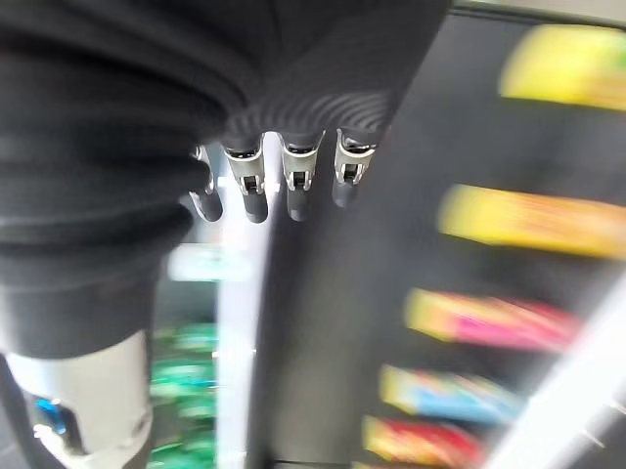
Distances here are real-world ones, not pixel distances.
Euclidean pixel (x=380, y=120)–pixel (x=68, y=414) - 4.7 inches
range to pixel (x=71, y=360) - 3.0 inches
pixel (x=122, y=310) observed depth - 2.8 inches
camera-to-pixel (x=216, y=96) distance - 2.2 inches
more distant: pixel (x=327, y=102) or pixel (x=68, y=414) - pixel (x=68, y=414)
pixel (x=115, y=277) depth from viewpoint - 2.4 inches
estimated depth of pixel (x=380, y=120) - 3.2 inches
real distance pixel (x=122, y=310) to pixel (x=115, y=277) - 0.5 inches
